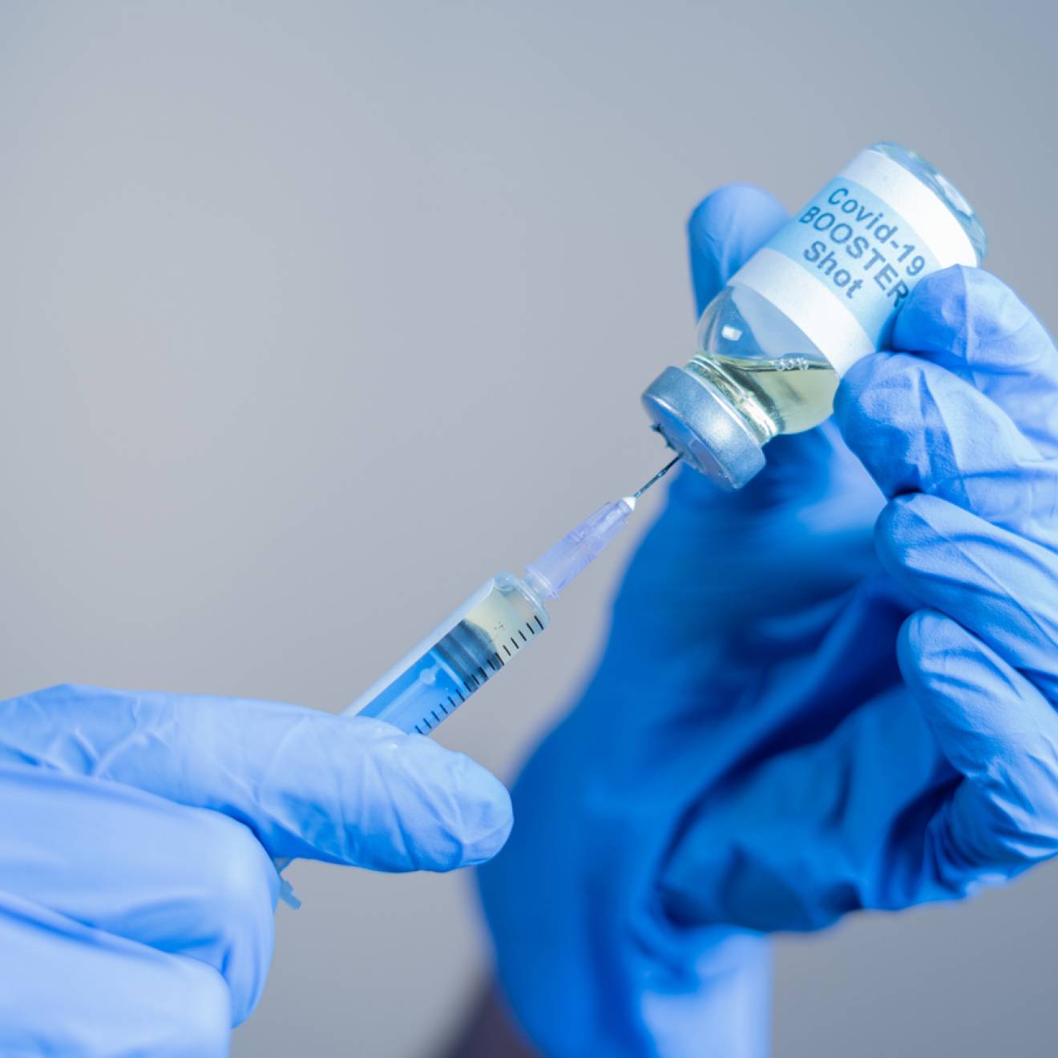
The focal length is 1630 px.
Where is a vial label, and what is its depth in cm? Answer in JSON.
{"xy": [856, 257], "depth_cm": 21.4}
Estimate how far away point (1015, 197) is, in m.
0.31
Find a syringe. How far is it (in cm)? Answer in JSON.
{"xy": [483, 634], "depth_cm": 22.6}
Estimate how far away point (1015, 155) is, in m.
0.31
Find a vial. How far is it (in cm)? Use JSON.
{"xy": [810, 311], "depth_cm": 21.4}
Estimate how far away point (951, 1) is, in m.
0.31
